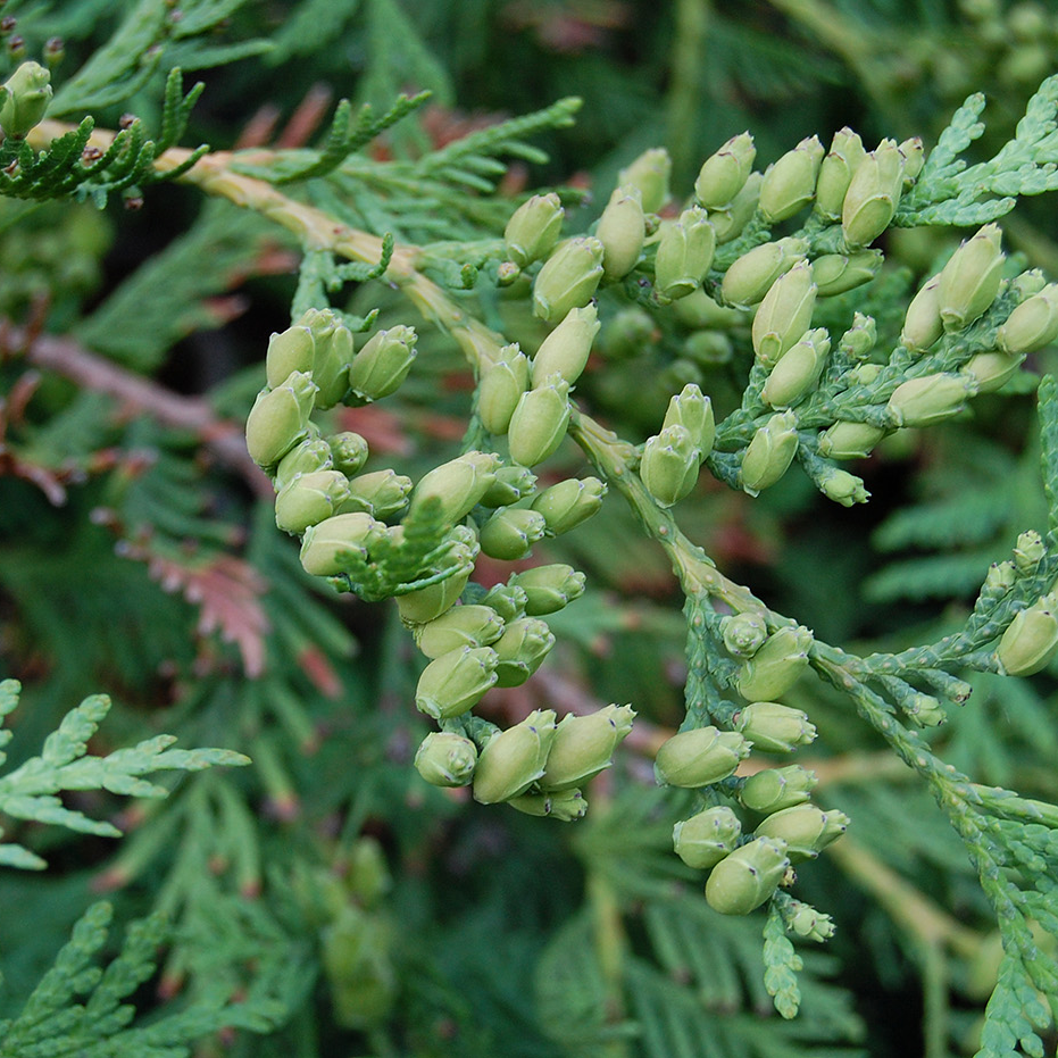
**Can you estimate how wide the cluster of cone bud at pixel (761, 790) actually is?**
Measured across, the cluster of cone bud at pixel (761, 790) comes to 1.5 cm.

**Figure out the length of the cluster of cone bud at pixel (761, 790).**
Measured along its longest side, the cluster of cone bud at pixel (761, 790) is about 2.3 cm.

